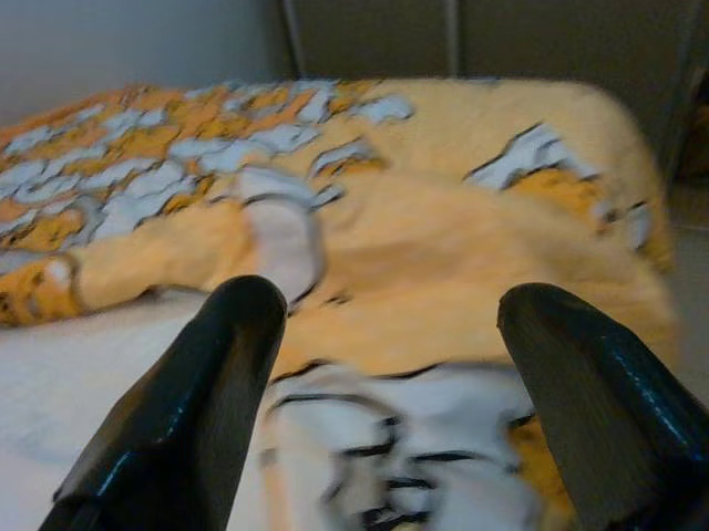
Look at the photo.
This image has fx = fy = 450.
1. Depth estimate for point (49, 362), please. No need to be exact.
39 centimeters
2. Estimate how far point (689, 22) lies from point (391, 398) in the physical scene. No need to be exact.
129 centimeters
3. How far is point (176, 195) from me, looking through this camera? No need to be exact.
61 centimeters
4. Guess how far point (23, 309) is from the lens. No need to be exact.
43 centimeters
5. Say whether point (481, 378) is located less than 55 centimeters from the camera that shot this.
Yes
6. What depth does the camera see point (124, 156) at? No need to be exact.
78 centimeters
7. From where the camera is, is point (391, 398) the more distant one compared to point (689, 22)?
No
